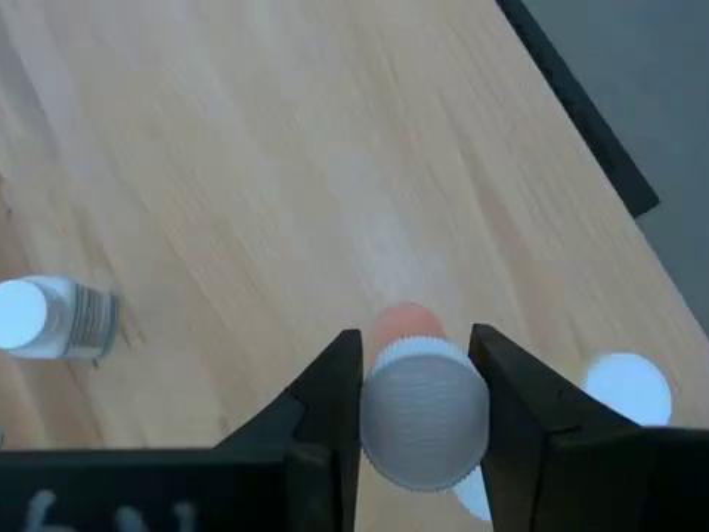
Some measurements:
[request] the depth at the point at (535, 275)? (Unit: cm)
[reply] 20.4
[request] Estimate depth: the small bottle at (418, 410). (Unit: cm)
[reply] 8.4
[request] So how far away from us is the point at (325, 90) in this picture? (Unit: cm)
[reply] 22.1
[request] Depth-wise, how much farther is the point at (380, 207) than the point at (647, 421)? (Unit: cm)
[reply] 7.7
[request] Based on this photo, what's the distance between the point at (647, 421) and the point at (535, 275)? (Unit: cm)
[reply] 8.1
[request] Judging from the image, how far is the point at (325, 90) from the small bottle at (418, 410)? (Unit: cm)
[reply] 17.5
